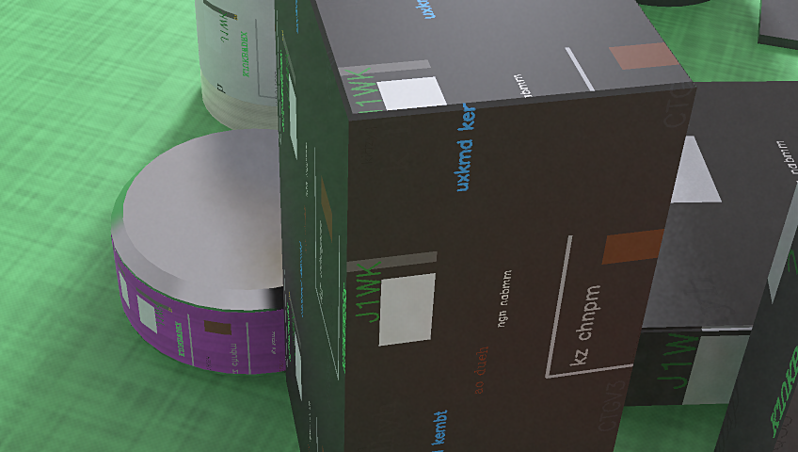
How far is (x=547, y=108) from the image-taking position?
207 mm

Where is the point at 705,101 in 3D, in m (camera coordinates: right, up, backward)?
(0.107, 0.044, -0.435)

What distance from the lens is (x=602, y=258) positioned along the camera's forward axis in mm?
232

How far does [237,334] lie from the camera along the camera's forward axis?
354 millimetres

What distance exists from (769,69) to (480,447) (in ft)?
1.00

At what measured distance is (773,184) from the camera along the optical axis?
1.312 feet

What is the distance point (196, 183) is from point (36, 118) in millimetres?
113

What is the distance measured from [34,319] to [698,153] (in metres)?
0.22

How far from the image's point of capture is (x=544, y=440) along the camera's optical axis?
0.867 feet

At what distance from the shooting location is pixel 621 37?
0.22 m

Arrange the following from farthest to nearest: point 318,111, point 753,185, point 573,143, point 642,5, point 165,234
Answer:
point 642,5 → point 753,185 → point 165,234 → point 318,111 → point 573,143

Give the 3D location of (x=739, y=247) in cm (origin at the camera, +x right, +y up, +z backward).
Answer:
(10.3, -0.6, -37.5)

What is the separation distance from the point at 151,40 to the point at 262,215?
0.544 feet

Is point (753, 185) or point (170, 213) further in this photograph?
point (753, 185)

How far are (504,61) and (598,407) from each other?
0.09m

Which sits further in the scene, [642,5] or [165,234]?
[642,5]

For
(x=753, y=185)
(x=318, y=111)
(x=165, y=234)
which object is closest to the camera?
(x=318, y=111)

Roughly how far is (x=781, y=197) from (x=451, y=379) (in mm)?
191

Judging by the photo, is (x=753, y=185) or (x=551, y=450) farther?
(x=753, y=185)

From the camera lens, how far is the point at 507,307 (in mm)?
235

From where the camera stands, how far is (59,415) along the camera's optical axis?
0.36 metres

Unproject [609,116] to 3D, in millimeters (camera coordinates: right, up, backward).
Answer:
(36, 19, -210)

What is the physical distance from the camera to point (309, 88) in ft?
0.80
